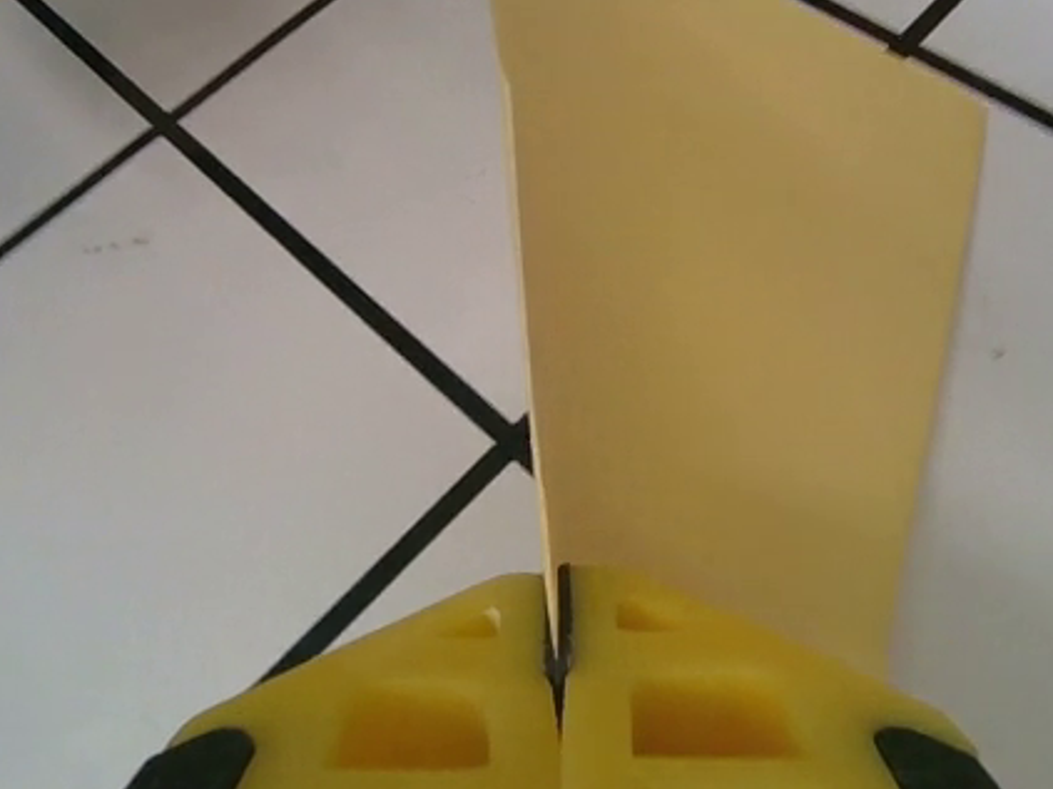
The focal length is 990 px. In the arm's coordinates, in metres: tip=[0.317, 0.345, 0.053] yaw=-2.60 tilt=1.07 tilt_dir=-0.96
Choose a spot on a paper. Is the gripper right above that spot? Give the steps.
Paper: at (748, 187)
Where the gripper would land: (603, 712)
Offset right in the picture ≈ 0.028 m
Offset up in the picture ≈ 0.075 m
Picture right, in the arm's axes = (cos(yaw), sin(yaw)) = (cos(-2.60), sin(-2.60)) = (-0.857, -0.516)
Picture up, in the arm's axes = (-sin(yaw), cos(yaw)) = (0.516, -0.857)
Move = offset right × picture right + offset up × picture up = 0.028 × (-0.857, -0.516) + 0.075 × (0.516, -0.857) = (0.015, -0.079) m
New position = tip + move = (0.317, 0.345) + (0.015, -0.079) = (0.332, 0.266) m
Distance to move = √(0.015² + (-0.079)²) = 0.080 m
Lined up (within 0.02 m)? 0.080 ≥ 0.02, so no
